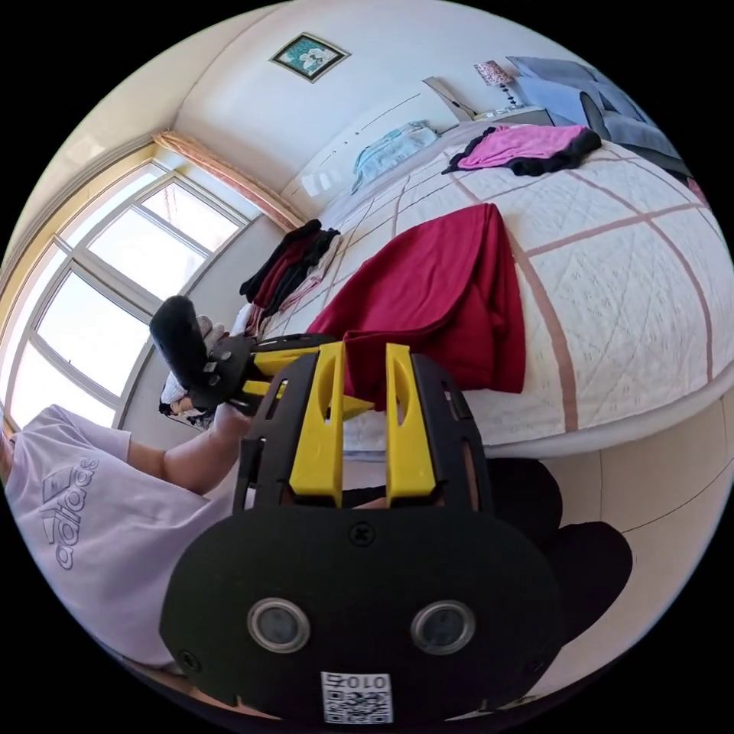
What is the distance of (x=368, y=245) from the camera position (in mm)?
490

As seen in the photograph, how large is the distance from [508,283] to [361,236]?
1.760 feet

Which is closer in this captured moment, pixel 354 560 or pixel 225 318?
pixel 354 560

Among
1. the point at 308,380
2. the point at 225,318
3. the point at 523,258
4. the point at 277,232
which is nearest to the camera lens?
the point at 308,380

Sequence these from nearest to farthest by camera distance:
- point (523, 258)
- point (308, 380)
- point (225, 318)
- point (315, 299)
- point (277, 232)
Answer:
point (308, 380) < point (523, 258) < point (315, 299) < point (225, 318) < point (277, 232)

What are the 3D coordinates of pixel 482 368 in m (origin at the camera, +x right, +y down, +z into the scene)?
(0.094, -0.004, 0.158)

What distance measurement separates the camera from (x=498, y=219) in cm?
19.6

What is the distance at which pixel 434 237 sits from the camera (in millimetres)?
253

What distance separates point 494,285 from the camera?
0.584 feet

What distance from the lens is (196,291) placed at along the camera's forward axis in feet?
4.05

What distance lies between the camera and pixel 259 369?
18.3cm

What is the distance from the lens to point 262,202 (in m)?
1.60

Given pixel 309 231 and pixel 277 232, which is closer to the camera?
pixel 309 231

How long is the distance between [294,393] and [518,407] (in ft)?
0.60

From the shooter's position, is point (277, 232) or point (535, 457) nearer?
point (535, 457)

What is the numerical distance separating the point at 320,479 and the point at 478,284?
0.683 ft

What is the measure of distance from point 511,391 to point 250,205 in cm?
274.4

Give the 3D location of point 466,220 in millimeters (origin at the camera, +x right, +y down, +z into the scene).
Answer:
(134, -203, 224)

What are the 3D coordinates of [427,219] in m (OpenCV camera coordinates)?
(0.123, -0.309, 0.358)

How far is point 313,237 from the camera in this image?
614 millimetres

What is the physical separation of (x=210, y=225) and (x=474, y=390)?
272.0 centimetres

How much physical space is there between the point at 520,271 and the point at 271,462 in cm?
25.7

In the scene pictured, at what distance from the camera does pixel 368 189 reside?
107.6 cm
